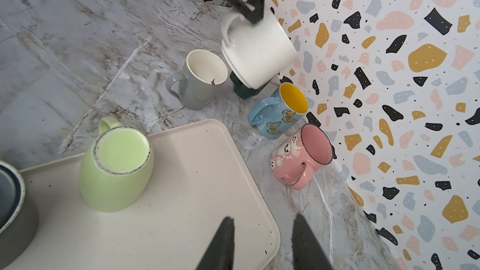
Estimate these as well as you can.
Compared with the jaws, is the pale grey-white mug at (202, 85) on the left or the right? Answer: Left.
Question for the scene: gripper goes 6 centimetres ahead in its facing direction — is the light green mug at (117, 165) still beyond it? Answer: Yep.
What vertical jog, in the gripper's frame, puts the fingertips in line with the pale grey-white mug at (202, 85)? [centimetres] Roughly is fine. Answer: Down 6 centimetres.
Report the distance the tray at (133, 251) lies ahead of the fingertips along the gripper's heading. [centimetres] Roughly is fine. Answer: 11 centimetres.
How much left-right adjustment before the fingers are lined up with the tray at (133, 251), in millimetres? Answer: Left 169 millimetres.
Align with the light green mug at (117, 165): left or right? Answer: Left.
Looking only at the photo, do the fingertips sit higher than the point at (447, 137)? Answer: Nope.
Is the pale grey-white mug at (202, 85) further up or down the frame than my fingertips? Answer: Up.
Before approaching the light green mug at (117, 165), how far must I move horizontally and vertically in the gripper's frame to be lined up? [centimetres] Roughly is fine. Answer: Left 16 centimetres and down 8 centimetres.
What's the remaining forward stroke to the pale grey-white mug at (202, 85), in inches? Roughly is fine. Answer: 12 inches.
